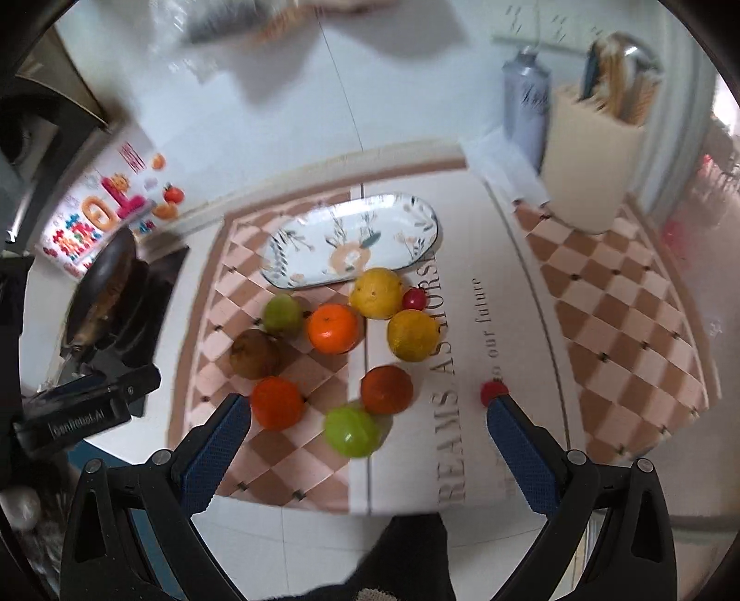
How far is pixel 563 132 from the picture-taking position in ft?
0.86

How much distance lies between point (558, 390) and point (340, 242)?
0.37m

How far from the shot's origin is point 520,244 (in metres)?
0.37

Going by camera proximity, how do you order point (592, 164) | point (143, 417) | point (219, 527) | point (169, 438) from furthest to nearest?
point (219, 527)
point (143, 417)
point (169, 438)
point (592, 164)

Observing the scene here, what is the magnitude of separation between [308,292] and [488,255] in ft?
0.87

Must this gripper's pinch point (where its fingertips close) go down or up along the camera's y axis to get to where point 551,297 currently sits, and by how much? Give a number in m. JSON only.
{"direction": "up", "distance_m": 0.057}

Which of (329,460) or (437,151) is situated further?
(437,151)

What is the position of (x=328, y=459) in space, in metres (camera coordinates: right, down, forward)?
(-0.045, 0.166, 0.295)

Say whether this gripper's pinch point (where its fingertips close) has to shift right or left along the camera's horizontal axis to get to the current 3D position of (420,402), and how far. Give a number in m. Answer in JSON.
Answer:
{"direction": "right", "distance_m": 0.057}

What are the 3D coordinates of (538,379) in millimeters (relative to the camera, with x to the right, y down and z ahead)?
(194, 76, 279)

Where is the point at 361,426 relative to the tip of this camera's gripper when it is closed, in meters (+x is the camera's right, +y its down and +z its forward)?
(-0.007, 0.071, 0.131)

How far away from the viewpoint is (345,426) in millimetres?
263

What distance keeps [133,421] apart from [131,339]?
180 millimetres

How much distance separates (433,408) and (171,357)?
44.8cm

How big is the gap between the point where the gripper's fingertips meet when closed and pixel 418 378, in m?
0.20

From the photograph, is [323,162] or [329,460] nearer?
[329,460]

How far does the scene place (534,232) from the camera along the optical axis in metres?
0.37

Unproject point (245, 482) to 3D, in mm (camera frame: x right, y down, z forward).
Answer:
(-158, 218, 297)

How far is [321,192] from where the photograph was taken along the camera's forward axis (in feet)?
1.75

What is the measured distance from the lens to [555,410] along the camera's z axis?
257 millimetres

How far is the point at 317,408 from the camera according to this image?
32.8 centimetres

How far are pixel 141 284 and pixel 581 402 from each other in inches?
30.49

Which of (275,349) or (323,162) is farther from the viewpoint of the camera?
(323,162)

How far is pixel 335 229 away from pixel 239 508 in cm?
124.5

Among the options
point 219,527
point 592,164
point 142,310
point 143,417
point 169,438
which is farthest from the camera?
point 219,527

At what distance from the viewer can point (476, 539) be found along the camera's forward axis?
745 mm

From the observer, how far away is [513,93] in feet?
1.00
